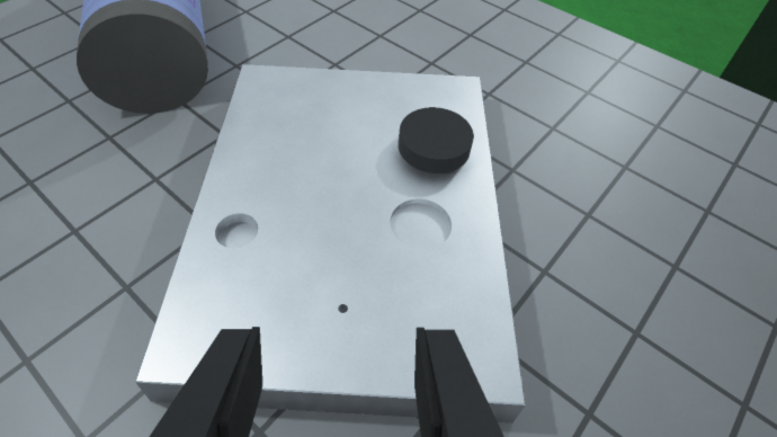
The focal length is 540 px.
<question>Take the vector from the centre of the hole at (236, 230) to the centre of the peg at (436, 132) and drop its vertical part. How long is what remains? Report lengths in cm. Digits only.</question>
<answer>11.2</answer>
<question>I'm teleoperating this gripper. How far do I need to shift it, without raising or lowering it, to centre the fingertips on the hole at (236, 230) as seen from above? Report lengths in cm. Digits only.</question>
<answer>10.9</answer>
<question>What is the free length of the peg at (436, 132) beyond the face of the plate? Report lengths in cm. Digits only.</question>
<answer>1.1</answer>
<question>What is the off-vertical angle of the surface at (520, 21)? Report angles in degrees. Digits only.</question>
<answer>90</answer>
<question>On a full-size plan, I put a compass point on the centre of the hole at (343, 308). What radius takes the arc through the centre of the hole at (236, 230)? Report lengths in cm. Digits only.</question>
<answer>6.4</answer>
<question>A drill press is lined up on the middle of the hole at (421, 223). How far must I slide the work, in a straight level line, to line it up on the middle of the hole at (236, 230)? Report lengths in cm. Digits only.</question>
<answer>8.7</answer>
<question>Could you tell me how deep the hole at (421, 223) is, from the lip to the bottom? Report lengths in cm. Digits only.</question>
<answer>0.4</answer>
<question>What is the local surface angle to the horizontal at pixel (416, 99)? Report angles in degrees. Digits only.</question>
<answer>0</answer>
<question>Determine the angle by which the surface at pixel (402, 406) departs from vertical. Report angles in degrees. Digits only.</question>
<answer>0</answer>
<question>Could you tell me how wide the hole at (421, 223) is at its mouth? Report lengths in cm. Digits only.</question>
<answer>2.9</answer>
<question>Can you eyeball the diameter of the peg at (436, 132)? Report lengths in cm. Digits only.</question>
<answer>3.9</answer>
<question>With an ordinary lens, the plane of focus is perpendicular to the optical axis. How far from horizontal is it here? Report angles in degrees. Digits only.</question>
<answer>37</answer>
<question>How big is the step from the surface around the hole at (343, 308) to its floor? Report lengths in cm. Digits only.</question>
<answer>0.5</answer>
